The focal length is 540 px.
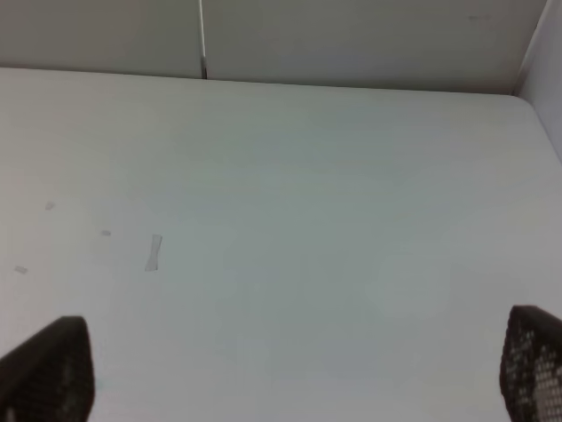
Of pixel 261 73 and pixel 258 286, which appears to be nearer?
pixel 258 286

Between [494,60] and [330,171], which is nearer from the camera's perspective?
[330,171]

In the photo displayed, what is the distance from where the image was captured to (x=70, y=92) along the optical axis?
64.9cm

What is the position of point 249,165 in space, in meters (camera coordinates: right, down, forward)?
(-0.034, -0.048, 0.571)

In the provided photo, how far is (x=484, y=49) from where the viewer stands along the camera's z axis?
0.665m

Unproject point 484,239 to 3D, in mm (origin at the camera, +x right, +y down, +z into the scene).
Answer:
(192, 27, 514)

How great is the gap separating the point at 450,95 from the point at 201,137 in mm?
320

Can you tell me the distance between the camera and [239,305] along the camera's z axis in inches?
17.55

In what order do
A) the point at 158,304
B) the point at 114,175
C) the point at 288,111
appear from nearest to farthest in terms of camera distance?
the point at 158,304, the point at 114,175, the point at 288,111

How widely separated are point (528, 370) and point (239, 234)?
403 millimetres

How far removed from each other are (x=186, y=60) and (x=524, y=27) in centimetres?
40.7

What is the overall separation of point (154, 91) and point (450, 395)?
1.557ft

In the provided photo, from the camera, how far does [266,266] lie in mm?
476

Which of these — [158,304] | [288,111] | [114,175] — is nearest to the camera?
[158,304]

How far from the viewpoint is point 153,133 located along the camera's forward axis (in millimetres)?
602

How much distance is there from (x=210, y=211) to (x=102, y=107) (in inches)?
8.48

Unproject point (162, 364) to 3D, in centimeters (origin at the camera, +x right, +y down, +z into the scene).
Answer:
(-8.9, 11.5, 40.5)

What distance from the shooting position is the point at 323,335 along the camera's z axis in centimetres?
42.9

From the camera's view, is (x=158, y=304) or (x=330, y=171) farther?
(x=330, y=171)

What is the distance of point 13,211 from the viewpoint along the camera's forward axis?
0.506 m

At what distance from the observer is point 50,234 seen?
489 millimetres

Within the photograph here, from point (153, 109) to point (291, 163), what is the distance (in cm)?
18.2

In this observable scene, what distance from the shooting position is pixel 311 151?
0.594 m
